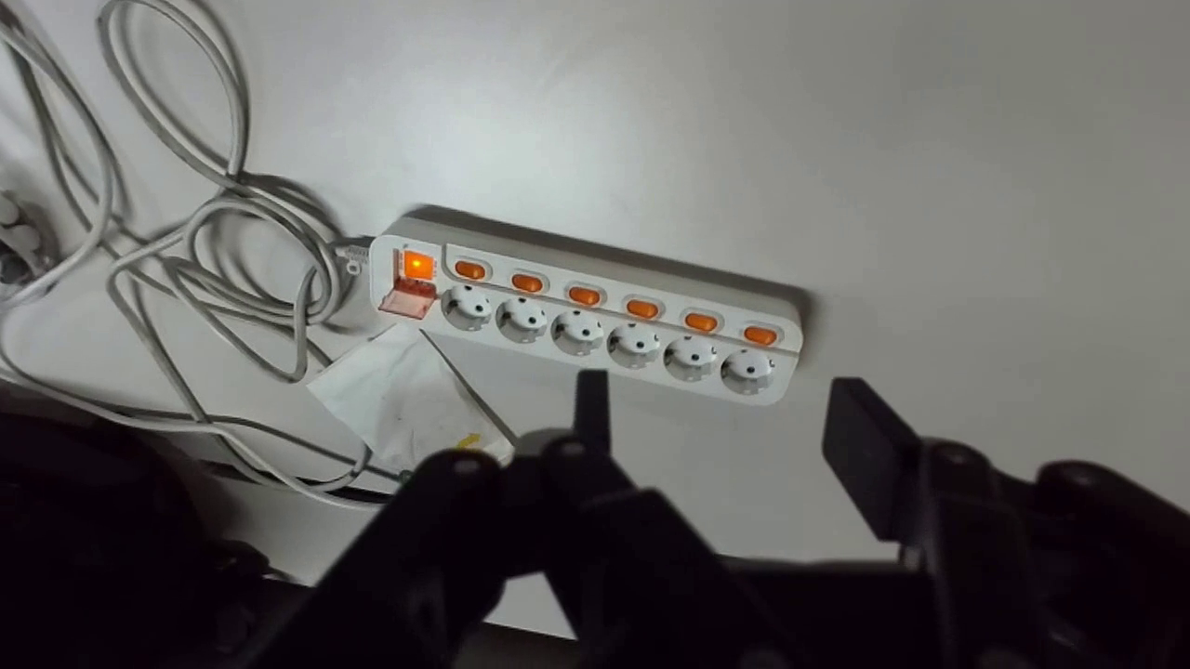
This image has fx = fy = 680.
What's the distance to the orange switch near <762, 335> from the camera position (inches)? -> 18.7
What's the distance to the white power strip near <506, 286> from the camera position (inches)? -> 19.4
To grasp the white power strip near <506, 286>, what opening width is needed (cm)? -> 8.9
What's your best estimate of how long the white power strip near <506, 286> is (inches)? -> 12.4
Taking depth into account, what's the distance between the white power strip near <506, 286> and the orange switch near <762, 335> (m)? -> 0.185
